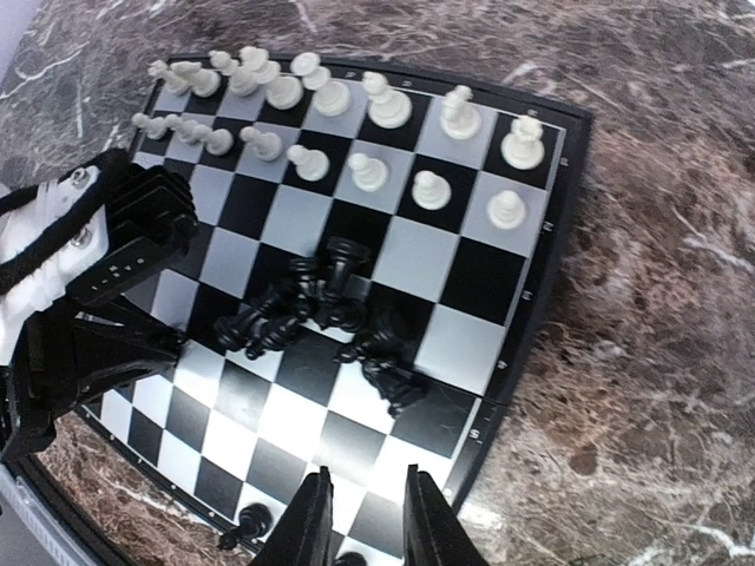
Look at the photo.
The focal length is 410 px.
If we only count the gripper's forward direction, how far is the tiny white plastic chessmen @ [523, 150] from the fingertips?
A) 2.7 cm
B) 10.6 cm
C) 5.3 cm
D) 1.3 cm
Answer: B) 10.6 cm
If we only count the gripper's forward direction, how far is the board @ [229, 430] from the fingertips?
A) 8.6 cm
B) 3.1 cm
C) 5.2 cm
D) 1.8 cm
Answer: A) 8.6 cm
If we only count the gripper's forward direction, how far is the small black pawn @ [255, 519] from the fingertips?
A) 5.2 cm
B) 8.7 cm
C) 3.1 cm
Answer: A) 5.2 cm
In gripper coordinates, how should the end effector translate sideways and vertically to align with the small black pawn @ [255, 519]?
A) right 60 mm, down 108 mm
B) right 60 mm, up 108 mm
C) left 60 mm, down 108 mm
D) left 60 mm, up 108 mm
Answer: C) left 60 mm, down 108 mm
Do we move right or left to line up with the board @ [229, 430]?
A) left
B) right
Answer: A) left
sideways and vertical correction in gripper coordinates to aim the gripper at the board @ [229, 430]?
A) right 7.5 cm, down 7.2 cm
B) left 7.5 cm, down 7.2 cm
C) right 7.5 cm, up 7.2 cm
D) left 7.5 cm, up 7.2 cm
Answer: B) left 7.5 cm, down 7.2 cm
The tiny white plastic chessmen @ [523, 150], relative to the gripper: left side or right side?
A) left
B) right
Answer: B) right
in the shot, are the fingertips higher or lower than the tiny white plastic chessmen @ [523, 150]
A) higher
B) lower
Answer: B) lower
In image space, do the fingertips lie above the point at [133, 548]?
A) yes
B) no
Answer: A) yes
